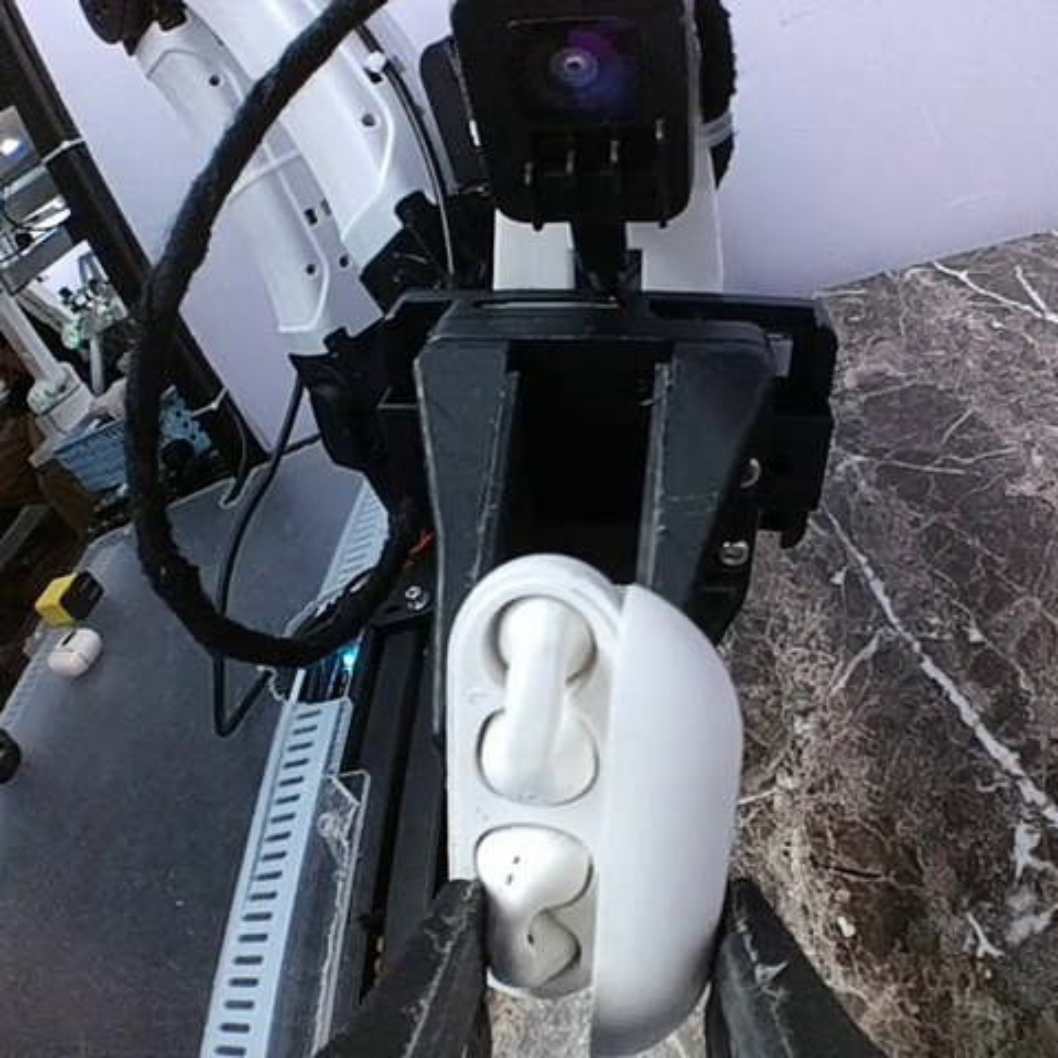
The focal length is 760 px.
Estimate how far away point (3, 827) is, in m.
0.391
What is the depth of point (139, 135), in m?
0.497
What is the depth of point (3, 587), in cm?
258.7
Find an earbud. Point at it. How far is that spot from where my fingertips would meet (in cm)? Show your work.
Where the fingertips would meet: at (598, 914), depth ~ 9.4 cm
Earbud: at (536, 748), depth ~ 9.0 cm
Ahead = object depth - fingertip depth = 9.0 - 9.4 = -0.4 cm
Right of the fingertips ~ -0.8 cm
Down from the fingertips ~ -2.5 cm
Distance = sqrt(ahead**2 + right**2 + down**2) = sqrt((-0.4)**2 + (-0.8)**2 + (-2.5)**2) = 2.7 cm
